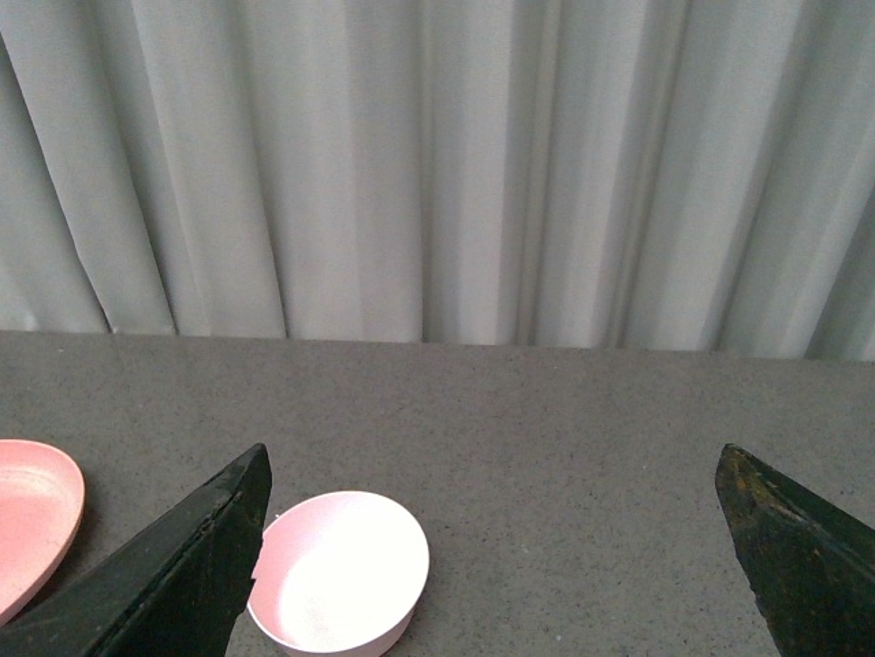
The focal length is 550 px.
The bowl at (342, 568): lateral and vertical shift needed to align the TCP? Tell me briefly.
About 8.1 centimeters left and 28.8 centimeters down.
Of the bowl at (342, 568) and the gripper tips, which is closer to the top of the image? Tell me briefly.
The gripper tips are nearer the top of the image than the bowl at (342, 568).
